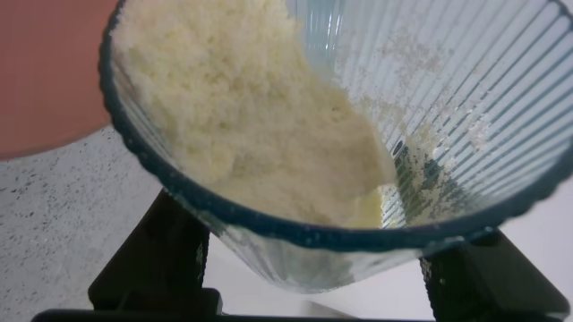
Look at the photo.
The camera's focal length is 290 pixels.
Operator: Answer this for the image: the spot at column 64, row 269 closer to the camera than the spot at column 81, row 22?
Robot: No
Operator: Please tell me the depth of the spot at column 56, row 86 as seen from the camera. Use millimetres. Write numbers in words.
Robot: Eighty-eight millimetres
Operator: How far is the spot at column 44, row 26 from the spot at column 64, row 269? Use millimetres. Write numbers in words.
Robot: Two hundred fifty-seven millimetres
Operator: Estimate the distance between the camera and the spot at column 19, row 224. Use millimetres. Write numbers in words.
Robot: One hundred eighty-five millimetres
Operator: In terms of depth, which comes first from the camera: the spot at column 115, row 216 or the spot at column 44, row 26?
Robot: The spot at column 44, row 26
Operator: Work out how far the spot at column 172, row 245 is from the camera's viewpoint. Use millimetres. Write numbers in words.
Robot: Seventy-seven millimetres
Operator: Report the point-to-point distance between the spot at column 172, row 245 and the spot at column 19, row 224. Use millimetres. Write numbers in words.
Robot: One hundred seventy-eight millimetres
